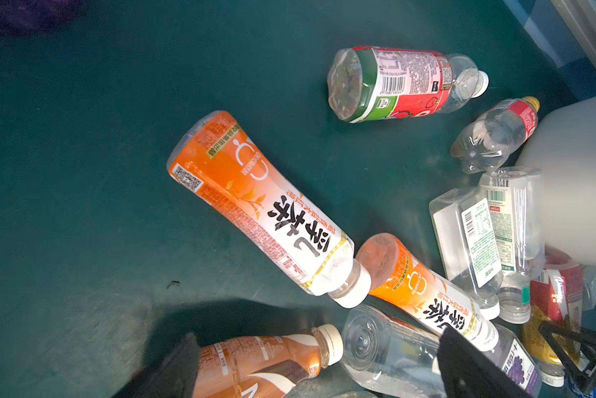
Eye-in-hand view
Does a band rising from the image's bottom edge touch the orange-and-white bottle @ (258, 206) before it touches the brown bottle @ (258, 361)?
no
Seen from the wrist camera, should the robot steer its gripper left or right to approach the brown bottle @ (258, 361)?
left
